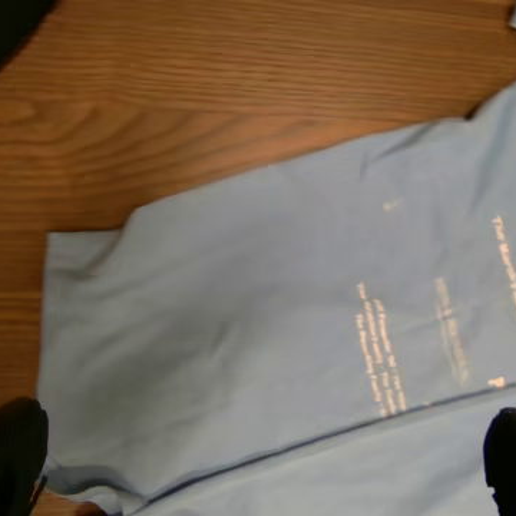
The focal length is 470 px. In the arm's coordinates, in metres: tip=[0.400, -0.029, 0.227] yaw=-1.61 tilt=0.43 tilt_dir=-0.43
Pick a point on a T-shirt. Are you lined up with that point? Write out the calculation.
T-shirt: pixel (429, 277)
Going straight down, the gripper lands at: (209, 287)
Offset right in the picture ~ 0.165 m
Offset up in the picture ~ 0.006 m
Picture right, in the arm's axes = (cos(yaw), sin(yaw)) = (cos(-1.61), sin(-1.61)) = (-0.039, -0.999)
Picture up, in the arm's axes = (-sin(yaw), cos(yaw)) = (0.999, -0.039)
Move = offset right * picture right + offset up * picture up = 0.165 * (-0.039, -0.999) + 0.006 * (0.999, -0.039) = (0.000, -0.165) m
Target = tip + move = (0.400, -0.029) + (0.000, -0.165) = (0.400, -0.194) m
Length of the move = sqrt(0.000**2 + (-0.165)**2) = 0.165 m
Lined up (within 0.02 m)? 0.165 >= 0.02, so no
